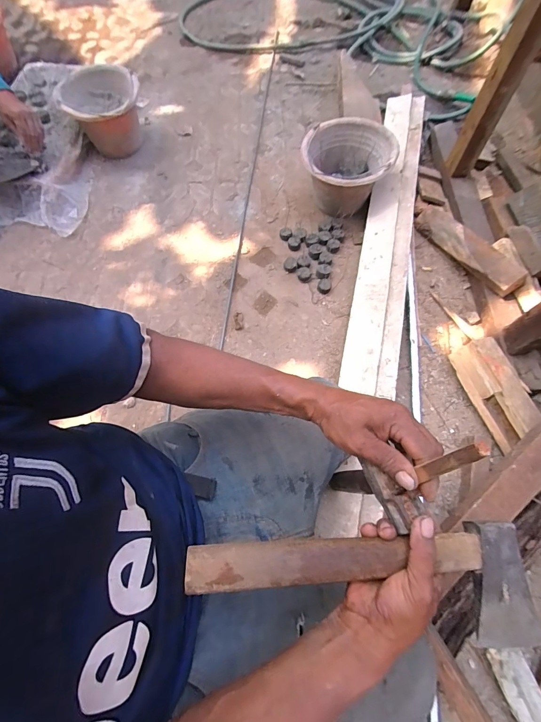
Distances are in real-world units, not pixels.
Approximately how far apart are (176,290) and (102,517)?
0.712 m

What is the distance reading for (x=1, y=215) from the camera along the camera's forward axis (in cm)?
98.4

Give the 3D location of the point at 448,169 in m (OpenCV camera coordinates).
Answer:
(0.515, -0.556, 0.960)

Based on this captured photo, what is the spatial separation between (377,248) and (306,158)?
28.7 cm

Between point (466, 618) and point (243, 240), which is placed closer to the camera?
point (466, 618)

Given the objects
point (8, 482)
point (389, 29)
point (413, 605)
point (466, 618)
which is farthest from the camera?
point (389, 29)

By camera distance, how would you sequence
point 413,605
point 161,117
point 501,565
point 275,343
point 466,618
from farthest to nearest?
point 161,117
point 275,343
point 466,618
point 501,565
point 413,605

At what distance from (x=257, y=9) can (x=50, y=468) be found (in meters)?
1.948

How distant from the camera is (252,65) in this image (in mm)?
1263

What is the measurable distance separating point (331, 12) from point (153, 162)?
3.454 ft

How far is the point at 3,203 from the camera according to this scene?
982mm

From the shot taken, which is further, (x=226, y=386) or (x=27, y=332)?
(x=226, y=386)

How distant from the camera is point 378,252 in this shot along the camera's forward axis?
835 millimetres

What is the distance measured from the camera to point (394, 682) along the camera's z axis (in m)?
0.394

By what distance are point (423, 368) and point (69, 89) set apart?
1.349 metres

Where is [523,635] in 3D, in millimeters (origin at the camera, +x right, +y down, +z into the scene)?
(238, 257, 310)

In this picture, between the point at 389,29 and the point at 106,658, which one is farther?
the point at 389,29

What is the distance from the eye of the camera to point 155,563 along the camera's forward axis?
0.292 m

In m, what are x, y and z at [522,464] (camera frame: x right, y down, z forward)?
(0.430, 0.176, 0.565)

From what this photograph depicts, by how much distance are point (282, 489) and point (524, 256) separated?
795mm

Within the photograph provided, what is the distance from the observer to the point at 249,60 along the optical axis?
4.180ft

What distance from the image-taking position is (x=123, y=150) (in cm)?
105.8

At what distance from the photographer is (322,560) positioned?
1.033 feet
